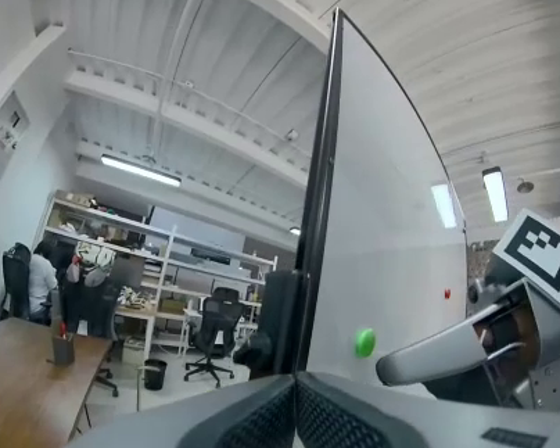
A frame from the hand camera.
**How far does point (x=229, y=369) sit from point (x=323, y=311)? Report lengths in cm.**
approx. 334.9 cm

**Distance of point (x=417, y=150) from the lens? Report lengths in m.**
approx. 0.516 m

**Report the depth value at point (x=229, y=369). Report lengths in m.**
approx. 2.660 m

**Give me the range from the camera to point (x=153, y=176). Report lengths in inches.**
approx. 126.4 in

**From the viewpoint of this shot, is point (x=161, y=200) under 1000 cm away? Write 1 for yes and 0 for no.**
1

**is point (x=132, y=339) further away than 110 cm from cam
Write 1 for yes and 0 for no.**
1

